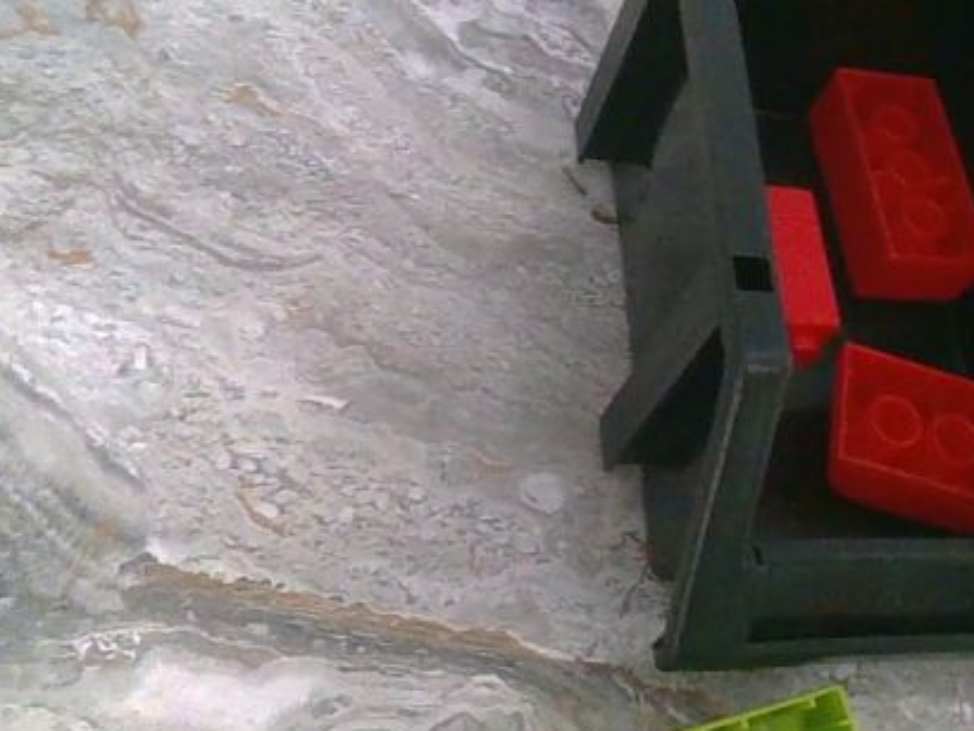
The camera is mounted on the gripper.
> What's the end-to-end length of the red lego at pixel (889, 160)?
approximately 2.6 in
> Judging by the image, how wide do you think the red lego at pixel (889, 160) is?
approximately 1.5 in
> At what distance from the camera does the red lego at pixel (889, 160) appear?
approximately 10.1 in
